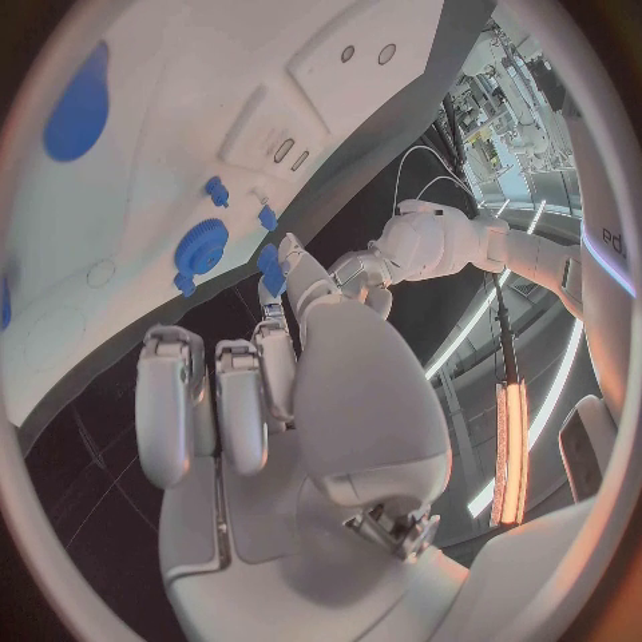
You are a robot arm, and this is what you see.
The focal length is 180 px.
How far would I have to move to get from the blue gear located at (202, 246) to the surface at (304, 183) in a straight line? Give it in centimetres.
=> 17.1 centimetres
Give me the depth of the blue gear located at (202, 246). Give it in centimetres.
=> 14.6 centimetres
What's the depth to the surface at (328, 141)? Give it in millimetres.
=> 174 millimetres
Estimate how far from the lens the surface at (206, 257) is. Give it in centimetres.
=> 15.5 centimetres
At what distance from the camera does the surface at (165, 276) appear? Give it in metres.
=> 0.146 metres
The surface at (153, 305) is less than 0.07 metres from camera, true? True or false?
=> False
